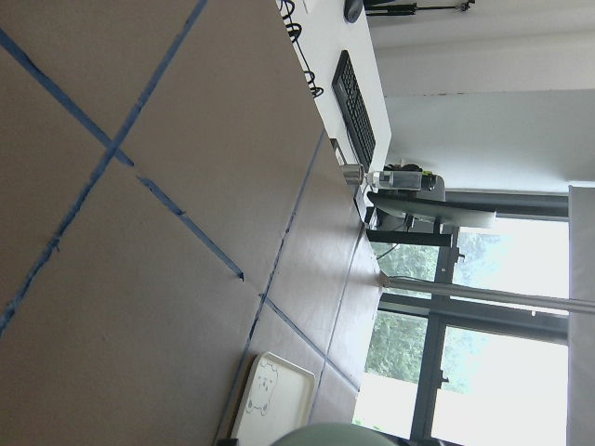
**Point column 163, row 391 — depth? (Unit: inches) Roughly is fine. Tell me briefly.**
In camera coordinates, point column 163, row 391 has a depth of 21 inches.

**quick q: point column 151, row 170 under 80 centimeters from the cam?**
Yes.

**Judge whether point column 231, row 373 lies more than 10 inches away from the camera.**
Yes.

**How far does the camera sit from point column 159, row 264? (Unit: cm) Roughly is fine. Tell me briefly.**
The camera sees point column 159, row 264 at a depth of 50 centimeters.

